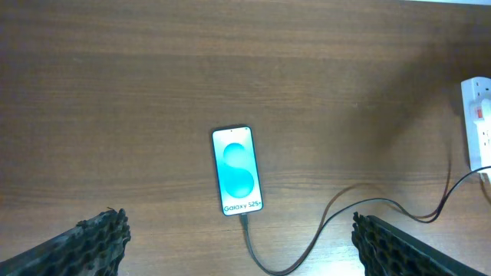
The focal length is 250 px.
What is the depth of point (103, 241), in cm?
8.0
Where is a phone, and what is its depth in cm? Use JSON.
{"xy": [239, 186], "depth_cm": 46.0}
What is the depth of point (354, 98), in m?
0.522
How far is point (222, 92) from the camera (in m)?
0.486
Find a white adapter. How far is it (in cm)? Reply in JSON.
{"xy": [476, 87], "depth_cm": 53.9}
